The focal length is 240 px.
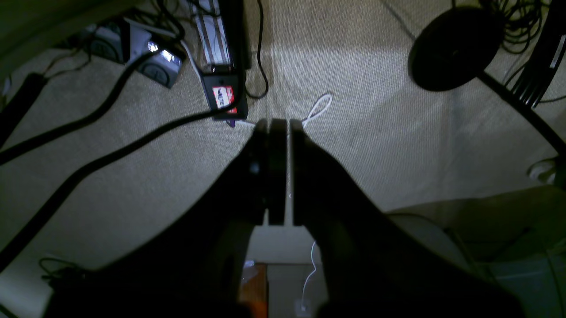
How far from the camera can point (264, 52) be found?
61.7 cm

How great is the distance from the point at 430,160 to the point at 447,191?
22.6cm

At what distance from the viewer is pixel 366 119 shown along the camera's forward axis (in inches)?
30.06

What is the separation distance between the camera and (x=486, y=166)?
92.6cm

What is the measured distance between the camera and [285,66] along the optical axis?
64.2cm

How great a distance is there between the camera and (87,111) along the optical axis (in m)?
0.720

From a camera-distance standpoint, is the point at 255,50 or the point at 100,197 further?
the point at 100,197

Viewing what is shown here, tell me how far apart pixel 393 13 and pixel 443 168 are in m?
0.630

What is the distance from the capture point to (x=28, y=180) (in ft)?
2.938

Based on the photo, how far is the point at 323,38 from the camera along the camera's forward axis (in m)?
0.599

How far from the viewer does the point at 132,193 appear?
966 millimetres

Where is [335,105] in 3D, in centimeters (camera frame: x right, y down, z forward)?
(15.6, -16.2, 72.6)

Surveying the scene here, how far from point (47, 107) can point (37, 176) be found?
35.2cm

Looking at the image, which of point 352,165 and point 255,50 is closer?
point 255,50

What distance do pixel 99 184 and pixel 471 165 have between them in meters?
1.422

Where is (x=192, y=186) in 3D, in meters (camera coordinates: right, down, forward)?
(-0.358, 0.107, 0.954)

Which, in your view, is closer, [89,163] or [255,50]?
[255,50]

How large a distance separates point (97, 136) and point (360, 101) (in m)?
0.839

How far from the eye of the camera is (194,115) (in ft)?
2.438

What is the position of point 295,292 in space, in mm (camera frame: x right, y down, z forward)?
(79, 876, 1594)

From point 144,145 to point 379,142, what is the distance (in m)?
0.795
